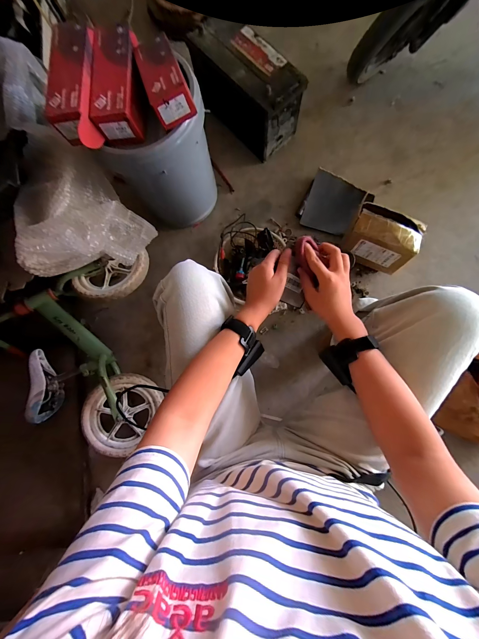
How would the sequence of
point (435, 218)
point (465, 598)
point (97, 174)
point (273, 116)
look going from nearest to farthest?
point (465, 598) → point (97, 174) → point (273, 116) → point (435, 218)

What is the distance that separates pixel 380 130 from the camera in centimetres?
90.2

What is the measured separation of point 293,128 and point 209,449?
1048 mm

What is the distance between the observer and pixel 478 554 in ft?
0.672

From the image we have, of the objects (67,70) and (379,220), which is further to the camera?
(379,220)

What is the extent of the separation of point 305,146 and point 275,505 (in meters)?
1.097

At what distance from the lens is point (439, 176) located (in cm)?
90.7

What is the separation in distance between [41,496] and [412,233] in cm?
170.1

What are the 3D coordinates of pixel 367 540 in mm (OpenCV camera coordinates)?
(99, 170, 190)

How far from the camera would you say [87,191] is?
65.3cm

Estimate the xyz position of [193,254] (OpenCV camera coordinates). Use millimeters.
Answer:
(-165, -234, 890)

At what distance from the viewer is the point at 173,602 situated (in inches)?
6.20

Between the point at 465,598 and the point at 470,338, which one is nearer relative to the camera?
the point at 465,598

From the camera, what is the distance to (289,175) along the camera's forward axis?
933mm

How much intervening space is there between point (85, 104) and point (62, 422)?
3.778 feet

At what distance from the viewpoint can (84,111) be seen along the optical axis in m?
0.515

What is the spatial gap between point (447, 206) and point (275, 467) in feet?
3.610

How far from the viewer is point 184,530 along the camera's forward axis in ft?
0.678

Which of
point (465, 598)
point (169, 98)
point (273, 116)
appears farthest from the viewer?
point (273, 116)

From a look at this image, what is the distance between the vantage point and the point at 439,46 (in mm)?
954

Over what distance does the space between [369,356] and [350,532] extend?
24.3 cm

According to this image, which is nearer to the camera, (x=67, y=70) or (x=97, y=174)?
(x=67, y=70)

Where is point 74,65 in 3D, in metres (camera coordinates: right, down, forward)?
(-0.352, -0.543, 0.527)
